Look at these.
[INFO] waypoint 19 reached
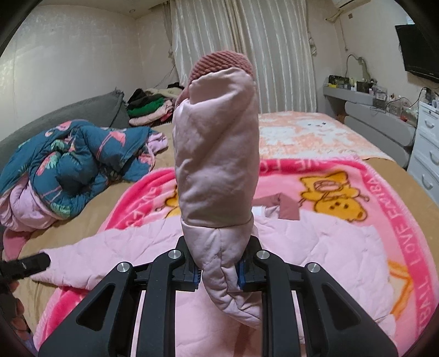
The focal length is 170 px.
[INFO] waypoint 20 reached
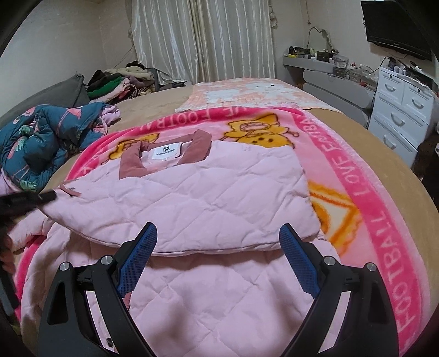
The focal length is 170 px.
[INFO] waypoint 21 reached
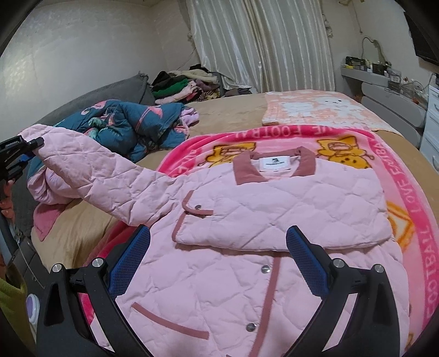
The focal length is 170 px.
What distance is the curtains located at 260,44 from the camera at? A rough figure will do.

1826 mm

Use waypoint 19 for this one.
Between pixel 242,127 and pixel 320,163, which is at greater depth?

Pixel 320,163

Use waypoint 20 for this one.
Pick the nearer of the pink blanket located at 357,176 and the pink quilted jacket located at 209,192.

The pink quilted jacket

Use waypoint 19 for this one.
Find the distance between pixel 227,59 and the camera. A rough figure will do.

63 mm

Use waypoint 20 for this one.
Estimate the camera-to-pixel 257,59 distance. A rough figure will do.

2074 mm

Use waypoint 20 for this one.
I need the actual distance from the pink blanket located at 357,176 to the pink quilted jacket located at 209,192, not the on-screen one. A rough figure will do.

322 mm

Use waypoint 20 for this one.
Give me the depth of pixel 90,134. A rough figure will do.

655 mm

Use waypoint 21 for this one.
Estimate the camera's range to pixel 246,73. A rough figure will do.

2246 mm

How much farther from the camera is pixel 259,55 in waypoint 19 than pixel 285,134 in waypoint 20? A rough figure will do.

1476 mm

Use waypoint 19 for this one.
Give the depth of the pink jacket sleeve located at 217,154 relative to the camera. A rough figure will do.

69 mm

